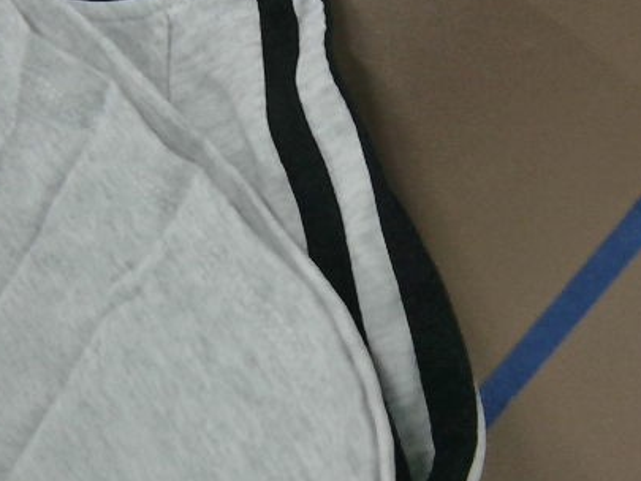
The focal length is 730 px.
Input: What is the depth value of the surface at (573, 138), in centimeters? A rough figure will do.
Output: Its depth is about 22 centimeters.
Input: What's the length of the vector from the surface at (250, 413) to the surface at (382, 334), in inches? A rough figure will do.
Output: About 2 inches apart.
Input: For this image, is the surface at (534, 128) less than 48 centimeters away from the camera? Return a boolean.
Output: true
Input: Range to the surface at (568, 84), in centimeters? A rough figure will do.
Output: 22 centimeters, roughly.
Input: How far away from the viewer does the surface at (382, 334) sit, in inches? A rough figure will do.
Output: It's 9 inches away.
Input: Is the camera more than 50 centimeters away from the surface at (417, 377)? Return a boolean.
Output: false
